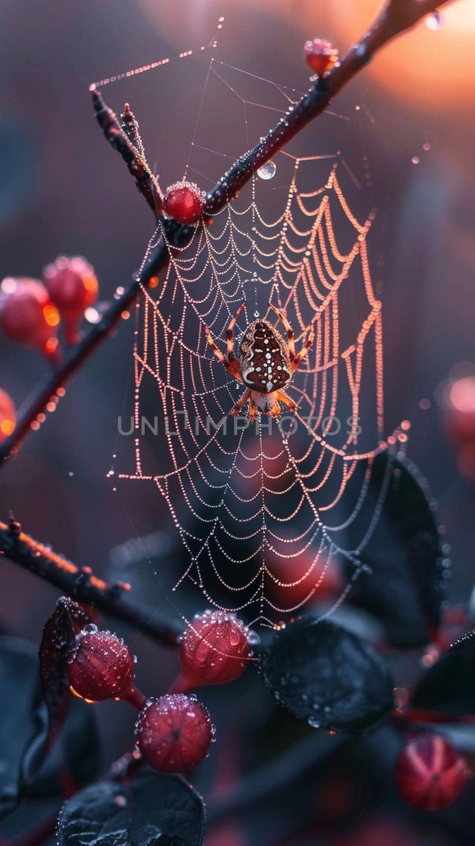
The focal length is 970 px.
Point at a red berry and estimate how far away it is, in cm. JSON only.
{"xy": [71, 290], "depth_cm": 19.9}
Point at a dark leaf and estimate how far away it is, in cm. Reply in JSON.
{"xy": [401, 554], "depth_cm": 20.3}
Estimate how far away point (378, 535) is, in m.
0.204
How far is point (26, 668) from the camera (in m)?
0.193
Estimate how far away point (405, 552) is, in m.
0.203
